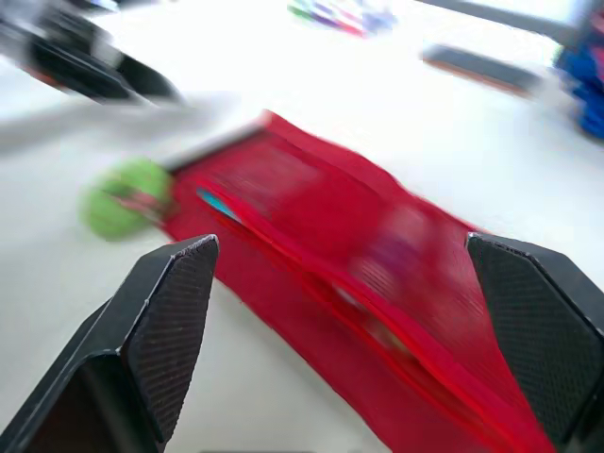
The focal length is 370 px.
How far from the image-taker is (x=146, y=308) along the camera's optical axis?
0.207 ft

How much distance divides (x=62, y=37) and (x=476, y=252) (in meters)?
0.381

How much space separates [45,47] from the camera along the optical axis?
310 millimetres

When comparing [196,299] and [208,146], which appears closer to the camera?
[196,299]

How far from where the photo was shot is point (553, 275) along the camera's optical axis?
0.068 metres

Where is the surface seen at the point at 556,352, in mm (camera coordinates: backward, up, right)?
(-66, -23, 46)

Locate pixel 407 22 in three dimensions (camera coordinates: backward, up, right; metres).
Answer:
(-0.642, 0.359, 0.181)

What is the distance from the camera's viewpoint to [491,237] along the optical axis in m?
0.095

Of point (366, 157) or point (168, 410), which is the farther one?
point (366, 157)

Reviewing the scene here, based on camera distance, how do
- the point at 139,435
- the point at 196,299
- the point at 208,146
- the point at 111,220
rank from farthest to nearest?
the point at 208,146 → the point at 111,220 → the point at 196,299 → the point at 139,435

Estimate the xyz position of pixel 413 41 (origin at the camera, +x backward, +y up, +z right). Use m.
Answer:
(-0.584, 0.296, 0.175)

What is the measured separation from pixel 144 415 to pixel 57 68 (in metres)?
0.363

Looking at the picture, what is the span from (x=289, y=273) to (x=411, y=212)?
0.116 meters

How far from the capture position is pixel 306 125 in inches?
15.38

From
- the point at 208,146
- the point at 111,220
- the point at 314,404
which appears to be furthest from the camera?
the point at 208,146

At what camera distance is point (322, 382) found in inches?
8.09

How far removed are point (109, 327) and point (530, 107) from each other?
52.4 cm

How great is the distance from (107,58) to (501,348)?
1.279 feet

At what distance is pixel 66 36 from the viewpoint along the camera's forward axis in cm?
32.1

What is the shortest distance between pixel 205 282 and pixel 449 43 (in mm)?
626

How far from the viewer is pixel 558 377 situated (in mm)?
65

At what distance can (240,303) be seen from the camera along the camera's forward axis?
241mm

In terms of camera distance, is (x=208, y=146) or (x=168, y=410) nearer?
(x=168, y=410)
